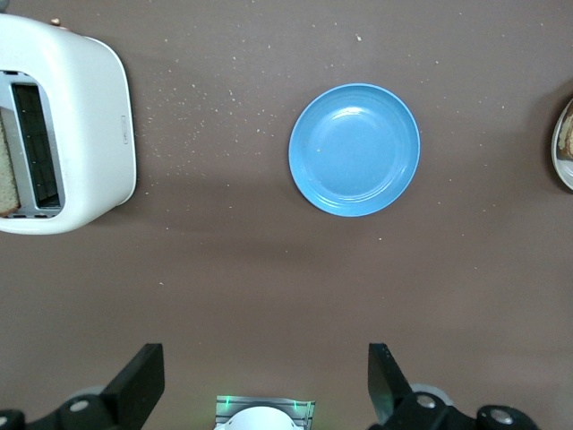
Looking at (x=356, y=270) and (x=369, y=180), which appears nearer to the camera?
(x=369, y=180)

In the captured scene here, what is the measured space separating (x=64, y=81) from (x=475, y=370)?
82.5 cm

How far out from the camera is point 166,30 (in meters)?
0.472

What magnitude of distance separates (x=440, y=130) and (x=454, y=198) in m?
0.118

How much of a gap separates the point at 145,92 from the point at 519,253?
0.678 m

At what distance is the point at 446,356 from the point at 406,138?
44.1 centimetres

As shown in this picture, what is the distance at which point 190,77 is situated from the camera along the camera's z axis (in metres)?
0.493

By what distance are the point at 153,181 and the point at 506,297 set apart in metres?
0.659

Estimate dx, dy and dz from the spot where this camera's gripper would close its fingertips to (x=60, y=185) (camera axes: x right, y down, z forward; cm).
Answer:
(-23.7, -9.8, 20.7)

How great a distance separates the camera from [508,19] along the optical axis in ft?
1.624

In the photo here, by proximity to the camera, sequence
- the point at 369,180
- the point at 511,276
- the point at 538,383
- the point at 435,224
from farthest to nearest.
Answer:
1. the point at 538,383
2. the point at 511,276
3. the point at 435,224
4. the point at 369,180

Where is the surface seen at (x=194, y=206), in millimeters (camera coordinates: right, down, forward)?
(-151, -20, 553)

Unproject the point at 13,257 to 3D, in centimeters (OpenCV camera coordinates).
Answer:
(-44.9, 6.3, 56.0)

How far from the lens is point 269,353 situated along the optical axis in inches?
25.65

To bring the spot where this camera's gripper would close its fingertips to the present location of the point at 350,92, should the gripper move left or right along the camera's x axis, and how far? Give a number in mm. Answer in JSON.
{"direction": "right", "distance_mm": 98}

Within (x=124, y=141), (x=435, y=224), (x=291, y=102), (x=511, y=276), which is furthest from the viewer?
(x=511, y=276)

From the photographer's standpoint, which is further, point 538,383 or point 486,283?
point 538,383

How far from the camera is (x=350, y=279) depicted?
0.612m

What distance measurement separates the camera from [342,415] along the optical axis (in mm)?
712

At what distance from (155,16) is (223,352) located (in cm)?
55.6

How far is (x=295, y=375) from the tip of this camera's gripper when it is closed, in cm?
56.4

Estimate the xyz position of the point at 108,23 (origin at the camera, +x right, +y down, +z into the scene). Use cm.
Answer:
(-24.4, -26.4, 46.5)

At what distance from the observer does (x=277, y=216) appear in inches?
22.33

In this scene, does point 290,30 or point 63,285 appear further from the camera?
point 63,285

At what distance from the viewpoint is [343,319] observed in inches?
25.09

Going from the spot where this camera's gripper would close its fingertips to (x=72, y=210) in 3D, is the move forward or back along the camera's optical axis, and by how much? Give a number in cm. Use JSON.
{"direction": "forward", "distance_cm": 21.3}

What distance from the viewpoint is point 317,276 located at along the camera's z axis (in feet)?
1.989
